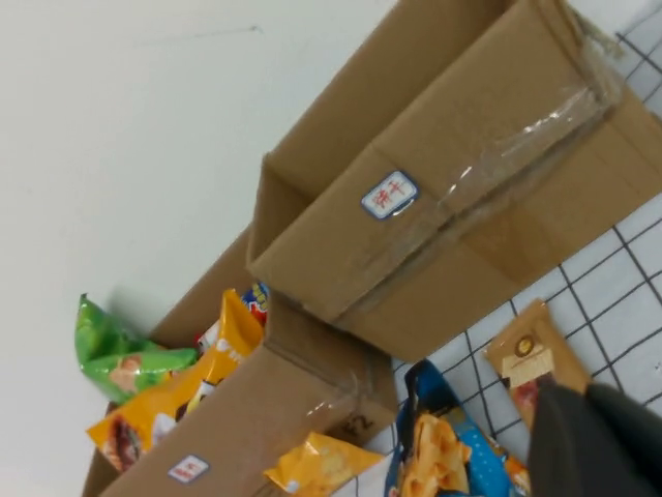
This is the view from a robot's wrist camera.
Operator: Give me the range from the camera to the surface at (447, 330).
Robot: 49.3 centimeters
Operator: Give me the range from the camera to the surface at (65, 201).
Robot: 65.2 centimeters
Operator: Give me the range from the camera to the surface at (517, 436).
Robot: 40.5 centimeters
Operator: Give me the range from the camera to the surface at (64, 167).
Robot: 62.6 centimeters
Operator: Give me the range from the camera to the surface at (653, 169).
Robot: 39.9 centimeters
Operator: Give me the range from the camera to the surface at (131, 52).
Robot: 55.5 centimeters
Operator: dist the surface at (517, 436) to the surface at (65, 201)?
Robot: 49.5 centimeters
